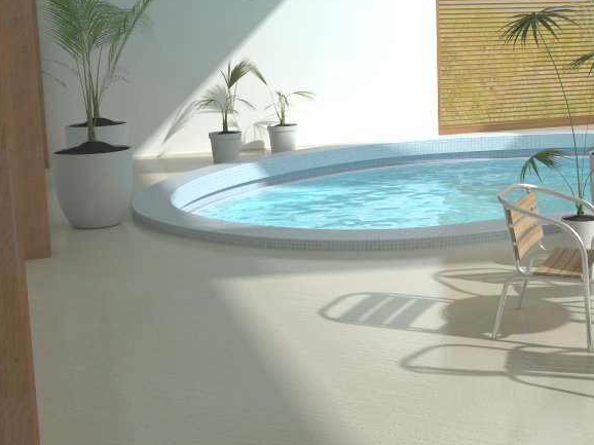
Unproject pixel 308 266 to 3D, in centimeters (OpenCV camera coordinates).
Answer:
(8, 30, 623)

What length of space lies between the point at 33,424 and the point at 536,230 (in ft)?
11.3

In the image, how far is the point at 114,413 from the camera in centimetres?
399

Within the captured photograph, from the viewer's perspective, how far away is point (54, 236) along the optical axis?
7563 mm

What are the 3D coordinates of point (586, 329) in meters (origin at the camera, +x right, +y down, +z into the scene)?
(1.40, 0.52, 4.35)

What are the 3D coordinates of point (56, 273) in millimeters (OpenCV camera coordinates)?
(-1626, 341, 6381)

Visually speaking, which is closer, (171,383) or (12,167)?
(12,167)

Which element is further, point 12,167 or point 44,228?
point 44,228

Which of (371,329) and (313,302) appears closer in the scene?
(371,329)

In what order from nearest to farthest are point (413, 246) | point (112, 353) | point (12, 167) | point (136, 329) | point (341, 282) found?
point (12, 167) → point (112, 353) → point (136, 329) → point (341, 282) → point (413, 246)

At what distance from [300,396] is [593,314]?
71.9 inches

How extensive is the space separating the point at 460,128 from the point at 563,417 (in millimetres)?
10114

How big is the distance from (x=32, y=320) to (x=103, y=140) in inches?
189

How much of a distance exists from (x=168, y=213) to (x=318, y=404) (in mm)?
4223

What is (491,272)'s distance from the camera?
5.85m

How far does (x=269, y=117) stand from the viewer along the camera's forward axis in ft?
41.0

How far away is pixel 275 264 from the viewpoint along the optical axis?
633 centimetres

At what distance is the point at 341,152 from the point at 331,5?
7.14 feet

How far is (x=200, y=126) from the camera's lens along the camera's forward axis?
12.3 metres

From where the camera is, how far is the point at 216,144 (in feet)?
37.2

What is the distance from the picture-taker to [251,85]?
12.4 metres

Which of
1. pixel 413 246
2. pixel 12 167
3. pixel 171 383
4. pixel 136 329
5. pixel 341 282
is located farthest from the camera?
pixel 413 246

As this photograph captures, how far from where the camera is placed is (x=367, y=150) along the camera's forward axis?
39.5 ft
